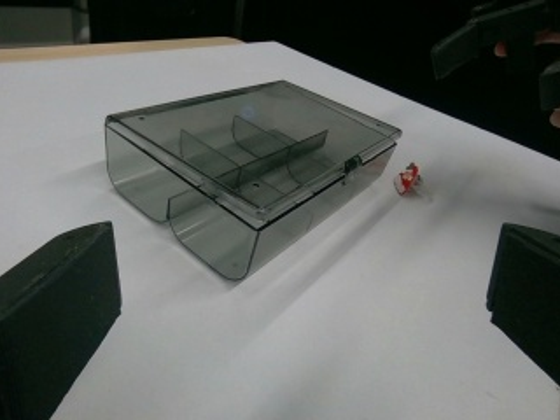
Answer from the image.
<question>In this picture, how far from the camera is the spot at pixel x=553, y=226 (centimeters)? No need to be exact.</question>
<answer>36 centimeters</answer>
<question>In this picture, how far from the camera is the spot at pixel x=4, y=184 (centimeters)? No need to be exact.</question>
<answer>23 centimeters</answer>
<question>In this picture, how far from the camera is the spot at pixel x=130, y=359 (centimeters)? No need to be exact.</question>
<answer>16 centimeters</answer>
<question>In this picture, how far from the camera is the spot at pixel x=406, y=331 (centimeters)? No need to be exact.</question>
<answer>21 centimeters</answer>
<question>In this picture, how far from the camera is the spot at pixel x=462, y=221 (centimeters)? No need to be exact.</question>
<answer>33 centimeters</answer>
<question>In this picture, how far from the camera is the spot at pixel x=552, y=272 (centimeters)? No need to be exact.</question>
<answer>7 centimeters</answer>
